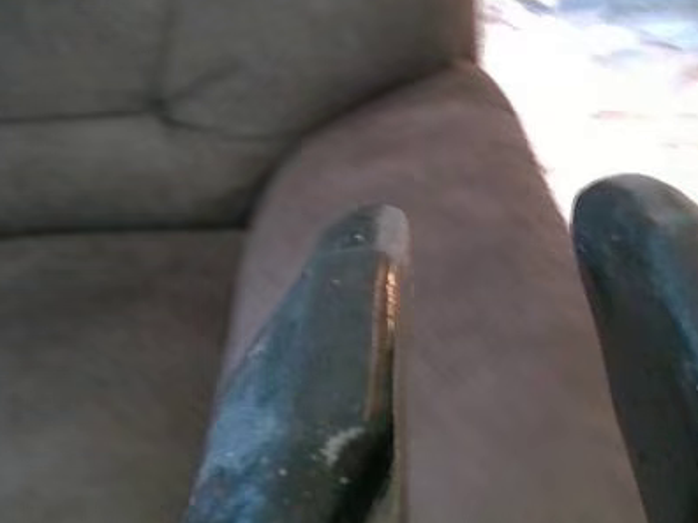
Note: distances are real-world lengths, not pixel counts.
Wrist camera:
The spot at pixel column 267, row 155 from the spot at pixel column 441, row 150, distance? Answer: ~23.3 centimetres
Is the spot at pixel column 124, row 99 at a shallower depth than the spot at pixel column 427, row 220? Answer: no
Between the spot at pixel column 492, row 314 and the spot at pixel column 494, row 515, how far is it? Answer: Roughly 13.0 centimetres.
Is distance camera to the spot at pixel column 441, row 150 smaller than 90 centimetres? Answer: yes
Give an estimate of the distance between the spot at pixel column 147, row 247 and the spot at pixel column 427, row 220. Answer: About 38.5 centimetres apart.
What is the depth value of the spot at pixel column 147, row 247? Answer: It's about 77.5 centimetres away.
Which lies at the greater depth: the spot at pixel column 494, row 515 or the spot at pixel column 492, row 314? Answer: Probably the spot at pixel column 492, row 314.
